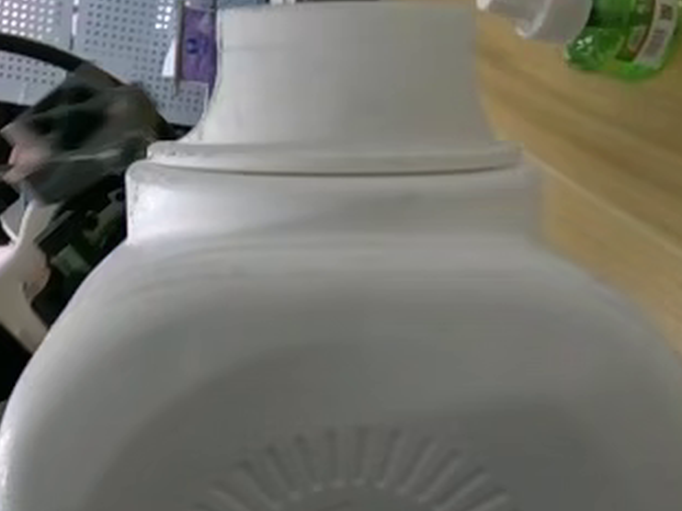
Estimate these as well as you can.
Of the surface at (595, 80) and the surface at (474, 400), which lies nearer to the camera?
the surface at (474, 400)

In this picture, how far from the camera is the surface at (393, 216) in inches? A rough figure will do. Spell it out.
three inches

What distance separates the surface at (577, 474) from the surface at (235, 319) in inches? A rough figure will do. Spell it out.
one inch

